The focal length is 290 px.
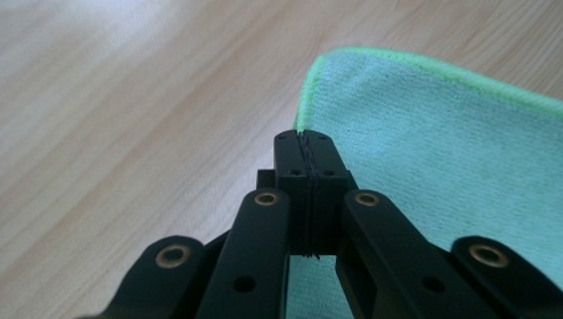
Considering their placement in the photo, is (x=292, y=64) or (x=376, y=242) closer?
(x=376, y=242)

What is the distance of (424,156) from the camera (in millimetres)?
142

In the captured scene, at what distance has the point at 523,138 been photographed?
0.473 ft

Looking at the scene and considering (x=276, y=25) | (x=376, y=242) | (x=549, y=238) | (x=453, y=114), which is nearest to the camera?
(x=376, y=242)

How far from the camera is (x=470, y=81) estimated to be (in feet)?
0.512

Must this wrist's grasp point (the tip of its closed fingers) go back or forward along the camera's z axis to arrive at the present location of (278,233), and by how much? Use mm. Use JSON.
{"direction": "back", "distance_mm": 47}

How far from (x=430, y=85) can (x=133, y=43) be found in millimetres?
172

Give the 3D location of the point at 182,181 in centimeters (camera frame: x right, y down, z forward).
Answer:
(-4.9, 1.1, 14.5)

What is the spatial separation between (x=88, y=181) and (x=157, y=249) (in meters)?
0.110

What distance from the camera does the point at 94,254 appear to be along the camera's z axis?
0.445 ft

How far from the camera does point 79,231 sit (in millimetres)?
139

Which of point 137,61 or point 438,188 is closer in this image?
point 438,188

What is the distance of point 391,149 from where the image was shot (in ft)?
0.473

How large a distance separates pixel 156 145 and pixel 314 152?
3.60 inches

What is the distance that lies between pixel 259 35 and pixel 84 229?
14.0cm

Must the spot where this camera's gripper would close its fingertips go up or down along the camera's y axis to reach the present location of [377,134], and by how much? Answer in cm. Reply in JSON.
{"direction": "up", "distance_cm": 1.9}

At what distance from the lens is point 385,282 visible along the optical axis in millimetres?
56

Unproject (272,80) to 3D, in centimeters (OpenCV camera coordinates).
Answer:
(-0.4, -4.4, 16.2)

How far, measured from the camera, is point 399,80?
6.04 inches

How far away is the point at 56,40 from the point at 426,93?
0.216m

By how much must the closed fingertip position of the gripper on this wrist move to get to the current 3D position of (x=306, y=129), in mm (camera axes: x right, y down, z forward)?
(1, -20, 20)

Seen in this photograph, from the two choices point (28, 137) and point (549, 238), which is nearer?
point (549, 238)

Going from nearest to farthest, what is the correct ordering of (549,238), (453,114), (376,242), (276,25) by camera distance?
(376,242) → (549,238) → (453,114) → (276,25)

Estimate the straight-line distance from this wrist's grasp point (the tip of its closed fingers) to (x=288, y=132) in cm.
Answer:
3.0

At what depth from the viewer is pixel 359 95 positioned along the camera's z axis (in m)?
0.151

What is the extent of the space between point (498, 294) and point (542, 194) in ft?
0.382

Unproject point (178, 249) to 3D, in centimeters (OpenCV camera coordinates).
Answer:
(-2.2, 2.0, 6.3)
